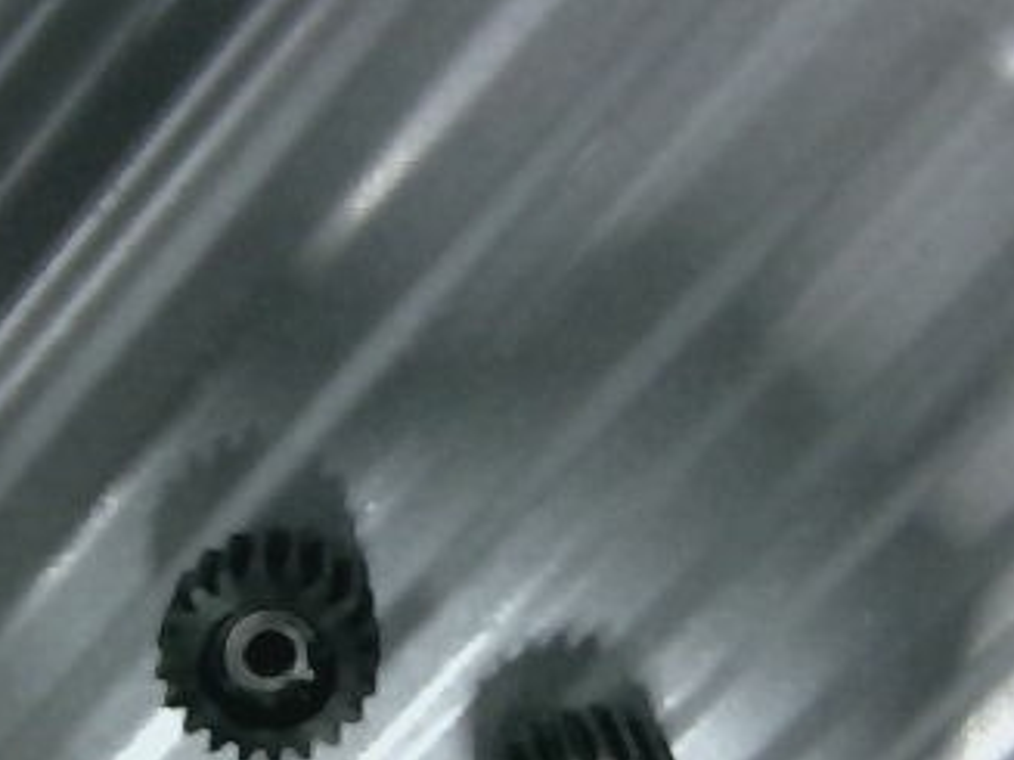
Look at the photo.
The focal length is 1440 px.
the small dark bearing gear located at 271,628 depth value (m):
0.139
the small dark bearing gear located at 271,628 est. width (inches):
0.8
